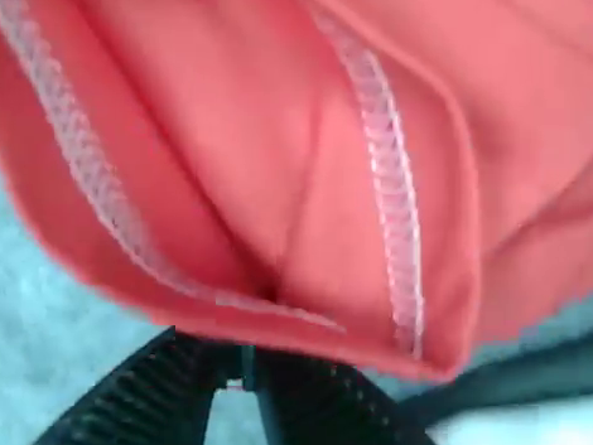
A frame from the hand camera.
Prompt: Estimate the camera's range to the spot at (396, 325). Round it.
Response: 0.12 metres.

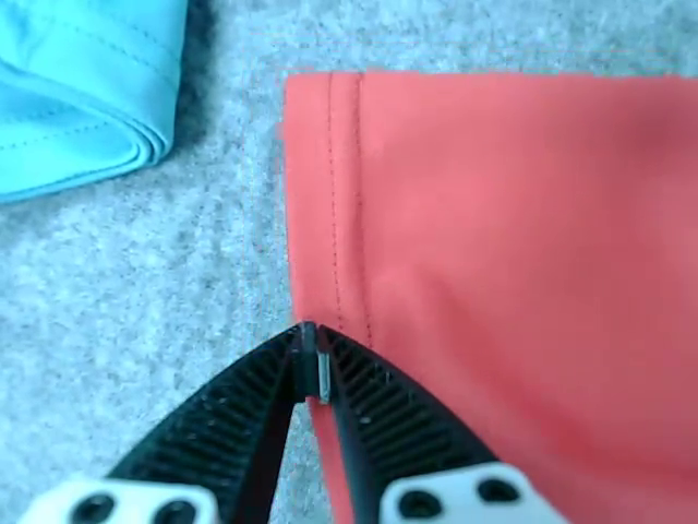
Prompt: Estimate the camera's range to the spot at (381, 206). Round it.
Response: 0.13 metres.

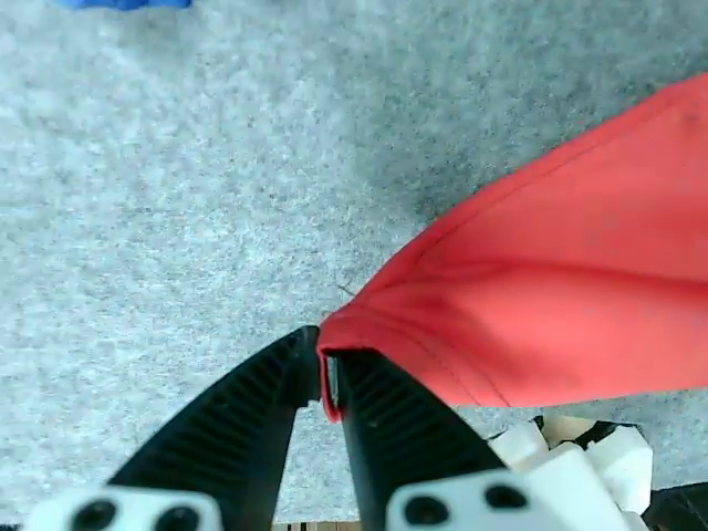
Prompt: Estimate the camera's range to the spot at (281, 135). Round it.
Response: 0.15 metres.

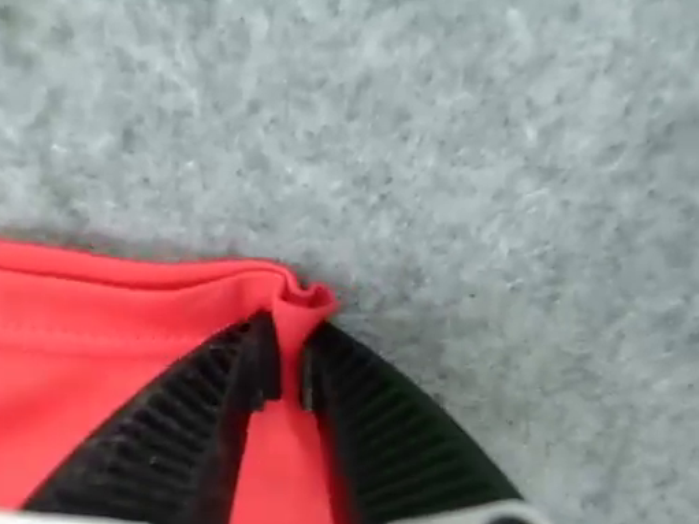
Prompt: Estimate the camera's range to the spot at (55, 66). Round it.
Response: 0.10 metres.

